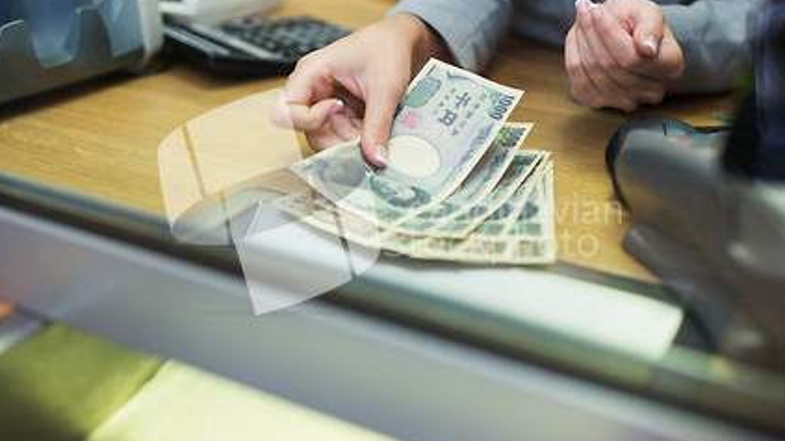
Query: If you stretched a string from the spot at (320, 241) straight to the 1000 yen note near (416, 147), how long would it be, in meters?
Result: My estimate is 0.105m.
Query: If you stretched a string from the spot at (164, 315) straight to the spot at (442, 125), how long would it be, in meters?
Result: My estimate is 0.231m.
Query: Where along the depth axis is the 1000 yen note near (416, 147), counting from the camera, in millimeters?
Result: 589mm.
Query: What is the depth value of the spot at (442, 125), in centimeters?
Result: It's 60.4cm away.
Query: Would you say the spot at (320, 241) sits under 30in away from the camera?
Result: yes
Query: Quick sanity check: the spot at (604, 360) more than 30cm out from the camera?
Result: yes
